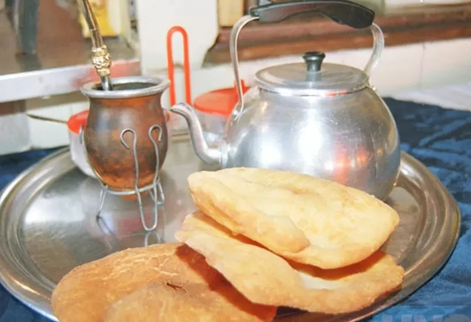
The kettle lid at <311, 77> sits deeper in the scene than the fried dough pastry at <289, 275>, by 137 millimeters.
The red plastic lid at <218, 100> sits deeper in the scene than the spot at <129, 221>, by 116 millimeters.
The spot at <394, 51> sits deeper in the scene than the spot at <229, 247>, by 511 millimeters.
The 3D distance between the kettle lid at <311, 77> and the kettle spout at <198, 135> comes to 118 millimeters.
